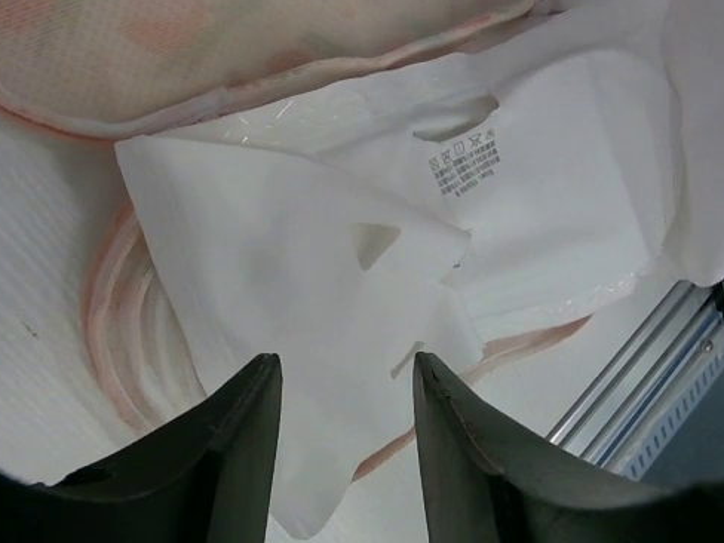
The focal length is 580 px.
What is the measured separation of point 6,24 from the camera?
162 mm

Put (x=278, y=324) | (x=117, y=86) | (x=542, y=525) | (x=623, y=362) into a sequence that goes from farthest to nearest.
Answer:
(x=623, y=362) > (x=278, y=324) > (x=117, y=86) > (x=542, y=525)

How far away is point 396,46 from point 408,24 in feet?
0.036

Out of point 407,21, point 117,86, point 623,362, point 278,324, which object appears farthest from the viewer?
point 623,362

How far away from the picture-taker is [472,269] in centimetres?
26.5

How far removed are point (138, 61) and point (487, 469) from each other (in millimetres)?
167

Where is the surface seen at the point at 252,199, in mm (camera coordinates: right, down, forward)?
(-37, -25, 192)

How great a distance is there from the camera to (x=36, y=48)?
16.8cm

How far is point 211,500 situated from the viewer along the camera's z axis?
0.077 m

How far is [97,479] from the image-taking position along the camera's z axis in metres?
0.068

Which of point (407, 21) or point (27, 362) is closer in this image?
point (27, 362)

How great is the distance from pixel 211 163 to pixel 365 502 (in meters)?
0.207

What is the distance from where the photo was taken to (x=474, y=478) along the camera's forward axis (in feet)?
0.256

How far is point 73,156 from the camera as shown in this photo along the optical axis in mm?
187

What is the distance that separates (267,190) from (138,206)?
42 millimetres

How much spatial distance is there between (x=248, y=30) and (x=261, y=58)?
0.035 ft

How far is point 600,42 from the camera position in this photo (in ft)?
0.937

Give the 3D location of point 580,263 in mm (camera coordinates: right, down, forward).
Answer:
(113, -6, 301)

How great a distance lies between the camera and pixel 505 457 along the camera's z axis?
8.0 centimetres

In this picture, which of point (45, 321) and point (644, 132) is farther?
point (644, 132)

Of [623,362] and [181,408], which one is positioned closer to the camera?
[181,408]

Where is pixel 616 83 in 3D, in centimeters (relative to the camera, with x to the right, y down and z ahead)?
(12.6, -9.4, 28.7)

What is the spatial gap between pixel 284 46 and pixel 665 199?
0.753ft
